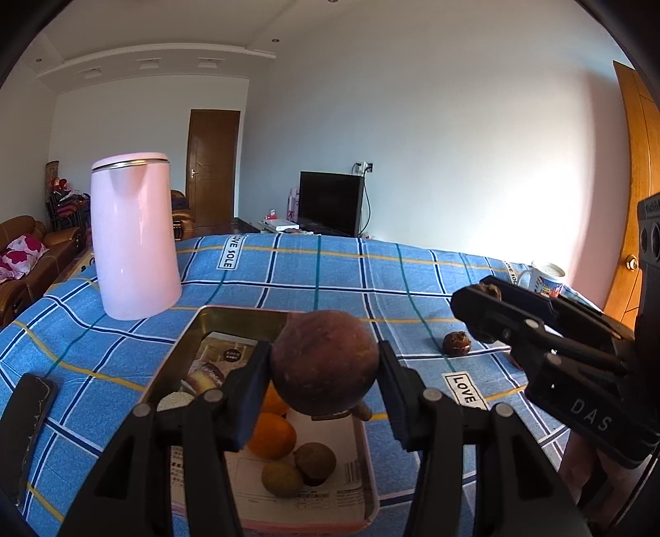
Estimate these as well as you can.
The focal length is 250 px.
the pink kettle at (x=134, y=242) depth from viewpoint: 9.7 in
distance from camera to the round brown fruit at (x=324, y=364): 3.5 in
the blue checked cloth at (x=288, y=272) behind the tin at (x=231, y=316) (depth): 6.4 in
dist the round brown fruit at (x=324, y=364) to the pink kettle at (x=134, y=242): 11.5 in
